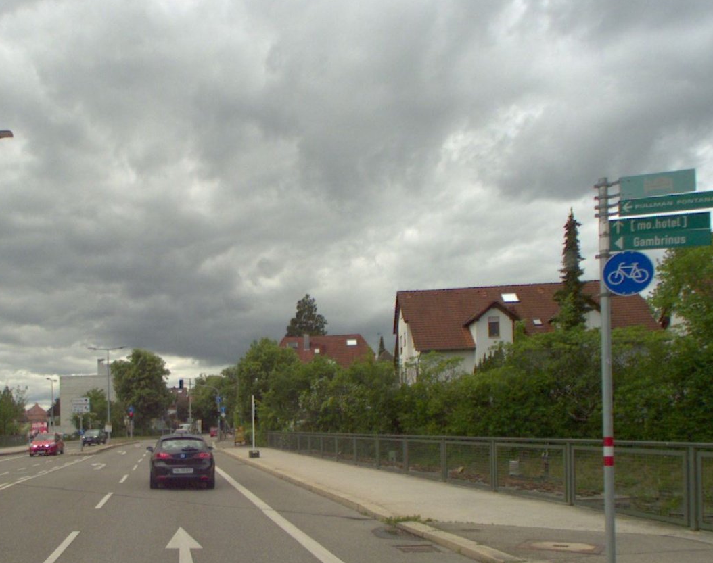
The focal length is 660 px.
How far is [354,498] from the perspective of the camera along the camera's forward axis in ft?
41.9

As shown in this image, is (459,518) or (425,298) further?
(425,298)

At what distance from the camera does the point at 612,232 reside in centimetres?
729

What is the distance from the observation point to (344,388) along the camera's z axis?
137 ft

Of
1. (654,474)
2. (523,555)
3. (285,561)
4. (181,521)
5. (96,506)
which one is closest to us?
(285,561)

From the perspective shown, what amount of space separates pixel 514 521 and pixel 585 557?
8.55 ft

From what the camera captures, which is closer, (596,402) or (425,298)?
(596,402)

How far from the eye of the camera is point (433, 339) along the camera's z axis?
159 feet

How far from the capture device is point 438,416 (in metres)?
38.6

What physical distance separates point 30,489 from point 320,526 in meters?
8.77

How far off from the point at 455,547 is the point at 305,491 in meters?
7.81

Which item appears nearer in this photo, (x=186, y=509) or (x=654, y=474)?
(x=186, y=509)

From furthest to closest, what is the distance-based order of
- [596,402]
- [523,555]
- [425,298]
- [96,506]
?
[425,298]
[596,402]
[96,506]
[523,555]

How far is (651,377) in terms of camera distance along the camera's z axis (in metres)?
33.5

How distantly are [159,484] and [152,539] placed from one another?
8.72m

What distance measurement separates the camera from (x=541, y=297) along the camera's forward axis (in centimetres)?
5347

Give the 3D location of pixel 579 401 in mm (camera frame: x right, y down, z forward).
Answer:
(10238, 5930, 35139)

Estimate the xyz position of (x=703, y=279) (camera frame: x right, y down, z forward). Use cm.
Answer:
(1575, 45, 3766)

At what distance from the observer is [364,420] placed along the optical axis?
39.4m

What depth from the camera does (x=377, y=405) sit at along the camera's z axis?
39352mm

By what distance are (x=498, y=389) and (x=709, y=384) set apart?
27.6ft

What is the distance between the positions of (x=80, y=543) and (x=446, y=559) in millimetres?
4672

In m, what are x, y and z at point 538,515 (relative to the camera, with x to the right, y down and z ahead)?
(2.66, 3.50, 10.48)
